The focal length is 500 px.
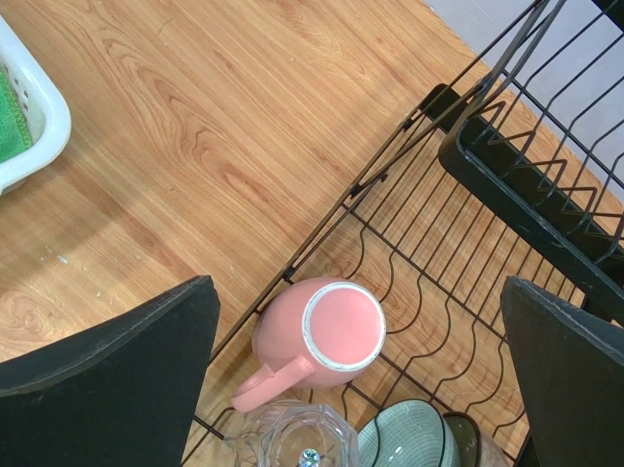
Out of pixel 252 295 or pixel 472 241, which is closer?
pixel 252 295

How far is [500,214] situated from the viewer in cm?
24.6

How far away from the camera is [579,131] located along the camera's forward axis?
0.577m

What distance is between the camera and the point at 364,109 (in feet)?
1.733

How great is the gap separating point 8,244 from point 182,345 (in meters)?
0.337

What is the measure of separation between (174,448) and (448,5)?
0.598m

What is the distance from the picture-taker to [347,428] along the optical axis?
319mm

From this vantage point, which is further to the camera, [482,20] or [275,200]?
[482,20]

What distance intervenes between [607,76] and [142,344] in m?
0.575

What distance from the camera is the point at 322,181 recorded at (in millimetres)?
490

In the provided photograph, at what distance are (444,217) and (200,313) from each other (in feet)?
1.374

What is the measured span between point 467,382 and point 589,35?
381 mm

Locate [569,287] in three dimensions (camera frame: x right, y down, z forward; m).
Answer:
(0.292, 0.061, 0.536)

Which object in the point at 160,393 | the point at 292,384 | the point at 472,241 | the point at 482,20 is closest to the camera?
the point at 160,393

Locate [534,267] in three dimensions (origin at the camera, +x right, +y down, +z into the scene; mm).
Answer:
(249, 38, 534)

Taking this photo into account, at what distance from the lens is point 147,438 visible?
106 mm

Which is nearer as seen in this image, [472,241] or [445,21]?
[472,241]

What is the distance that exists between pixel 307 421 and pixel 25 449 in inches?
10.34

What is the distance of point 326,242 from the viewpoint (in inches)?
18.58

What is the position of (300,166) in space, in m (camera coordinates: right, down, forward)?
(-0.010, -0.065, 0.487)

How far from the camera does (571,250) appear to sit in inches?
9.34

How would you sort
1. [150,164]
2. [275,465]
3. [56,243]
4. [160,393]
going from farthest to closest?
[150,164] > [56,243] > [275,465] > [160,393]

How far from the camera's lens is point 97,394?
0.087 metres
